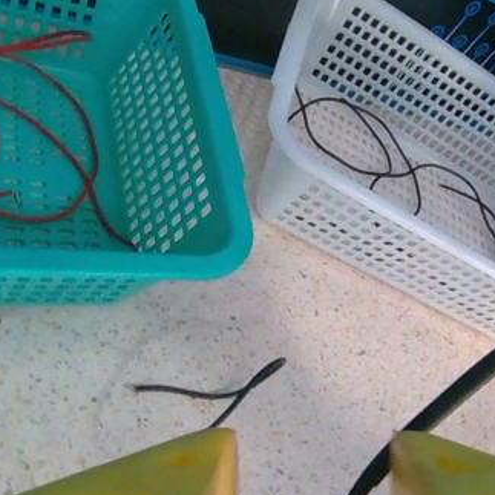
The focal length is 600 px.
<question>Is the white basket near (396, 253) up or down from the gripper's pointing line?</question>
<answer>Down</answer>
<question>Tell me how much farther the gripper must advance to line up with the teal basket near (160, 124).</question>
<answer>Roughly 31.0 cm</answer>
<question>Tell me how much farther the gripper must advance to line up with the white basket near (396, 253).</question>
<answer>Roughly 33.2 cm</answer>
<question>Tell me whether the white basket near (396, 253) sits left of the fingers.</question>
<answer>No</answer>
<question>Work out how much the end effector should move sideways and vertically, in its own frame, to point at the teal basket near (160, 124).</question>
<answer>Left by 10.1 cm; down by 3.4 cm</answer>
